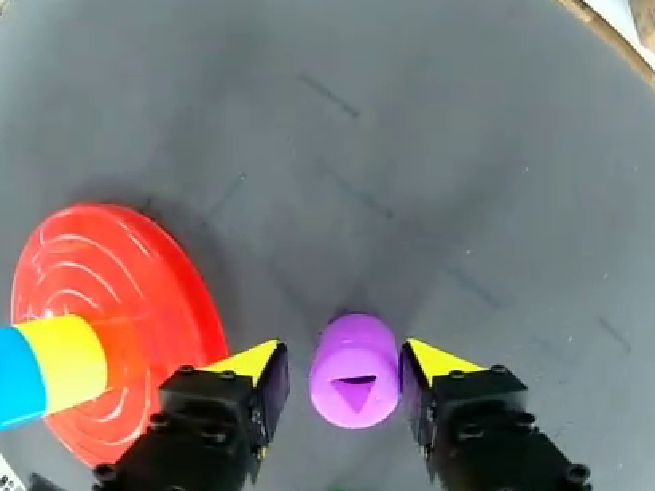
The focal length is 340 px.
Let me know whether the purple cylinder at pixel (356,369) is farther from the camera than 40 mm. Yes
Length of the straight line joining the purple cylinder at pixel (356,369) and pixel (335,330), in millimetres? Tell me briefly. Just about 25 mm.
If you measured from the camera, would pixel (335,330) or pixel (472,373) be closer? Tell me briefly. pixel (472,373)
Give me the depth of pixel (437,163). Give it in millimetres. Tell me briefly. About 156 mm.
